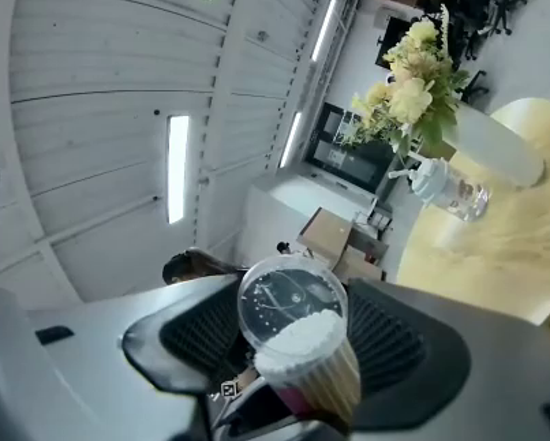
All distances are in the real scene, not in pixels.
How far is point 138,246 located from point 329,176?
3946 mm

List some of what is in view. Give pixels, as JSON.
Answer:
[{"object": "clear round lid", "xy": [284, 296]}]

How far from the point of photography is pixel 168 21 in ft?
3.76

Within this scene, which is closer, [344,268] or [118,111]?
[118,111]

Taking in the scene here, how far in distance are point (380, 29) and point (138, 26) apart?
463.0 centimetres

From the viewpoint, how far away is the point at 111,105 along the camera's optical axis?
1.28 metres

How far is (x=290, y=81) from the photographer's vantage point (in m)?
3.27

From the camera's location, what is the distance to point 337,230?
9.508ft

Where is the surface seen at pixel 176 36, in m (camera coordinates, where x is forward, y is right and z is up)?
(1.303, -0.939, 1.587)

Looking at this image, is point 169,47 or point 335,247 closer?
point 169,47

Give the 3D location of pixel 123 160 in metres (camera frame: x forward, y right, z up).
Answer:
(1.678, -1.452, 0.507)

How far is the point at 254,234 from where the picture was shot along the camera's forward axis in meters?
4.46

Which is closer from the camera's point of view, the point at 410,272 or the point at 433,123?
the point at 433,123

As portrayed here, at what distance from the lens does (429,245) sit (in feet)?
1.55

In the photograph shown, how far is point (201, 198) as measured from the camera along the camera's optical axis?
3.03 m

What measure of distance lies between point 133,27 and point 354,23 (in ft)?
14.97

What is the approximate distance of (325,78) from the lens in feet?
12.44

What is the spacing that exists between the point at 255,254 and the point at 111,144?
3622mm
